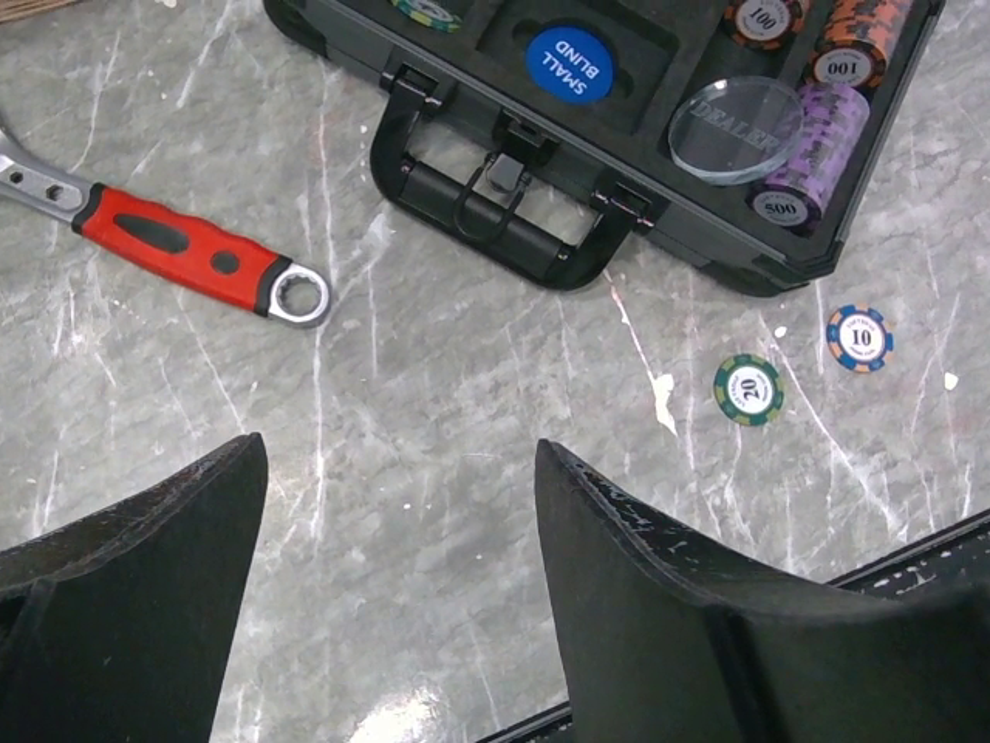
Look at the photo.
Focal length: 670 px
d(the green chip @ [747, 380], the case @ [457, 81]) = 224 millimeters.
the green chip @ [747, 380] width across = 40 millimeters.
